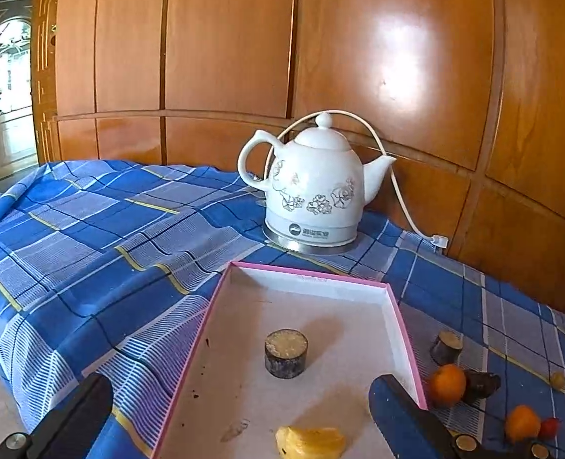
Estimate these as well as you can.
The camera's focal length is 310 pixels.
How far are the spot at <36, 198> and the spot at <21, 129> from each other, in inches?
Straight line: 147.9 inches.
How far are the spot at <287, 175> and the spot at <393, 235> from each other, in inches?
Straight line: 9.9 inches.
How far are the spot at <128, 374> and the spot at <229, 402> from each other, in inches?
Straight line: 3.5 inches.
